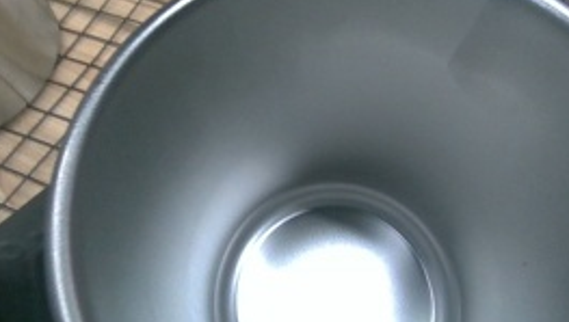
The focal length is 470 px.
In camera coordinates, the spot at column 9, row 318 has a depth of 65 mm.
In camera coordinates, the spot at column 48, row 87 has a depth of 194 mm.
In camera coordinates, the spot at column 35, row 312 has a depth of 65 mm.
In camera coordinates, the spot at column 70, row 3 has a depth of 212 mm.
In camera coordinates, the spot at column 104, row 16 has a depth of 207 mm.
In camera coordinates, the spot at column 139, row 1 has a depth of 210 mm.
